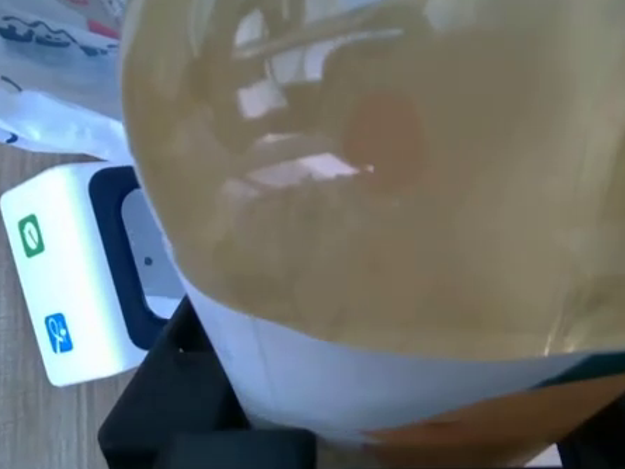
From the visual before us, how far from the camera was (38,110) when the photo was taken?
19.4 cm

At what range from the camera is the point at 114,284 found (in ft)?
0.694

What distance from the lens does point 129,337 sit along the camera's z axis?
21.1cm

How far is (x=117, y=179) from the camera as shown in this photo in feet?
0.725

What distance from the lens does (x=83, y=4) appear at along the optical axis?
0.297m

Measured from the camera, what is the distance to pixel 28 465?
0.685 feet

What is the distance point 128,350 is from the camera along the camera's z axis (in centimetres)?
21.0

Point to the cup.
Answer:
(461, 193)
